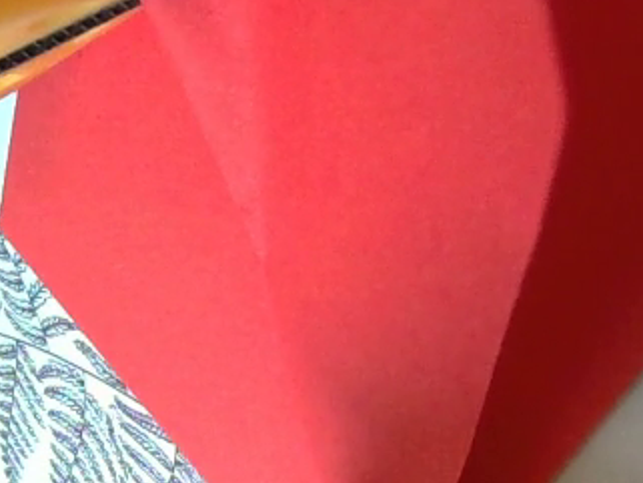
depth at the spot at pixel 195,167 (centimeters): 9.4
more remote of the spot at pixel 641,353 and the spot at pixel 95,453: spot at pixel 95,453
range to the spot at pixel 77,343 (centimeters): 13.4
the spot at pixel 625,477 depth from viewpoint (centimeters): 6.7
